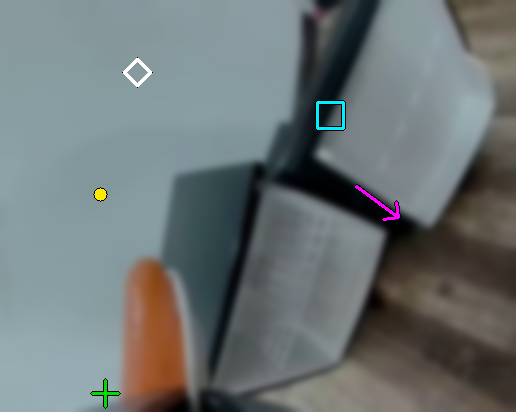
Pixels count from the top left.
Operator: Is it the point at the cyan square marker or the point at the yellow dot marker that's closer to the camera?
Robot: The point at the cyan square marker is nearer.
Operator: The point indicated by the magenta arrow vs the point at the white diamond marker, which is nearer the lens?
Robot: The point indicated by the magenta arrow is nearer the lens.
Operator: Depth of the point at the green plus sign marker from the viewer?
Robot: Around 46.0 centimeters.
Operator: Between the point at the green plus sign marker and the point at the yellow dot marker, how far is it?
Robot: Somewhere around 61.0 centimeters.
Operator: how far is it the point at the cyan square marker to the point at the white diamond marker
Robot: About 50.8 centimeters, straight-line.
